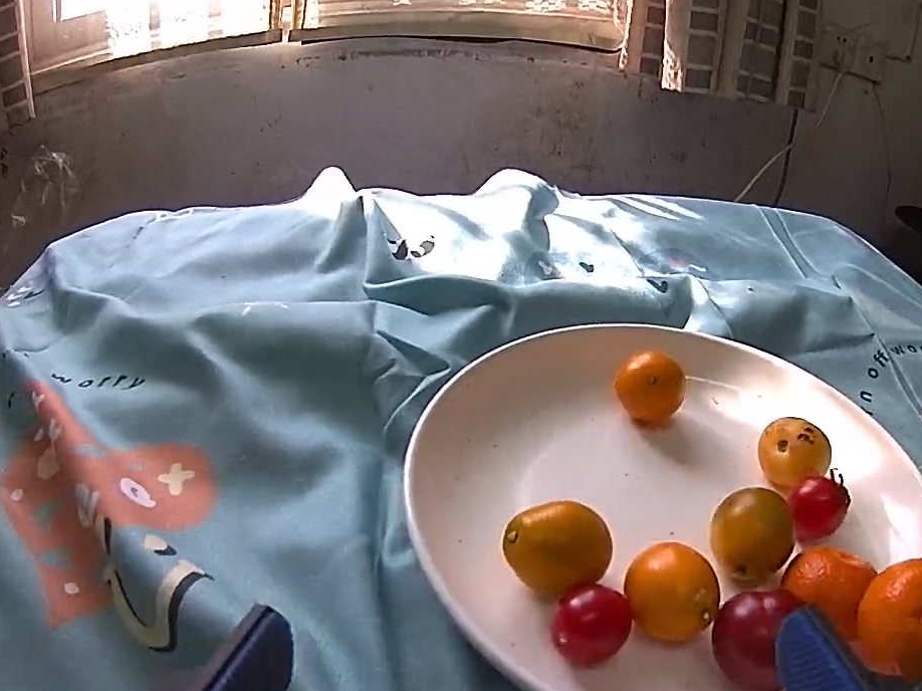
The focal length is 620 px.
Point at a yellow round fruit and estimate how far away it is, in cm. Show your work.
Position in the image: (557, 543)
Opposite edges: (510, 566), (607, 527)
Size in the image = √((607 - 510)² + (566 - 527)²) = 105 px
Real size ≈ 4.0 cm
Distance = focal length × real size / size in the image = 620 × 4.0 / 105 = 23.6 cm
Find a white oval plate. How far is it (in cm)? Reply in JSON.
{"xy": [529, 426], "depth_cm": 31.2}
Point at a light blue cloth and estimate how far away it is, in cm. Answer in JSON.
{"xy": [217, 385], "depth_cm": 28.3}
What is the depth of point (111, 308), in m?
0.326
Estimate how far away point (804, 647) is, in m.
0.099
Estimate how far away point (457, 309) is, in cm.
36.9
